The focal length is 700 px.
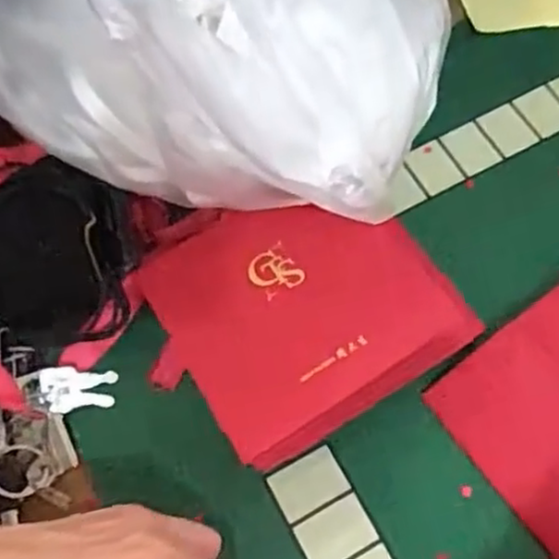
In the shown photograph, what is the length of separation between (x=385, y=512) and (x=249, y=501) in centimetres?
7.6

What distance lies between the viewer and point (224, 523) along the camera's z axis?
0.384 m

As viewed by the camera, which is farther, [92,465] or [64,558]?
[92,465]

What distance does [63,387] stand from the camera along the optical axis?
419 millimetres

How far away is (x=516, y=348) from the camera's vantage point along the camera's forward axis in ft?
1.290

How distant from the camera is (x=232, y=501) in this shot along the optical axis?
38.8cm

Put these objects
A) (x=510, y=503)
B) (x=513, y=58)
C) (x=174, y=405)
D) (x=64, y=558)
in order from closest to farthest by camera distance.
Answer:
(x=64, y=558), (x=510, y=503), (x=174, y=405), (x=513, y=58)

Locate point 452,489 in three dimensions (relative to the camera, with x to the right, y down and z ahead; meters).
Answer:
(0.097, 0.118, 0.380)

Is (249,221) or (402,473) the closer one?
(402,473)

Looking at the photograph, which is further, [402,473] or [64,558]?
[402,473]

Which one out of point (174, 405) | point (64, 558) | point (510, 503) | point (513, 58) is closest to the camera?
point (64, 558)

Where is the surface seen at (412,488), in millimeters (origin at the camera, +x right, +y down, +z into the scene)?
(75, 118, 383)

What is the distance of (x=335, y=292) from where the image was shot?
0.396 metres

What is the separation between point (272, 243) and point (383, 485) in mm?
154

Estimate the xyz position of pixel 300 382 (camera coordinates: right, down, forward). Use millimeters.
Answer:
(12, 56, 375)

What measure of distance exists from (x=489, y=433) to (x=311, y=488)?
0.348 feet

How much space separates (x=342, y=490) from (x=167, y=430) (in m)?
0.107

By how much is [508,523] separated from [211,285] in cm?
21.7

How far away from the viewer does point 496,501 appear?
0.375 metres

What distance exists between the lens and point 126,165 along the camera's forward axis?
393 millimetres

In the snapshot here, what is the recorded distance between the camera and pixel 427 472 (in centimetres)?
38.6

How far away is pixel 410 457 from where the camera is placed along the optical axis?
0.390 m

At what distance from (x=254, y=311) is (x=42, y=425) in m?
0.136
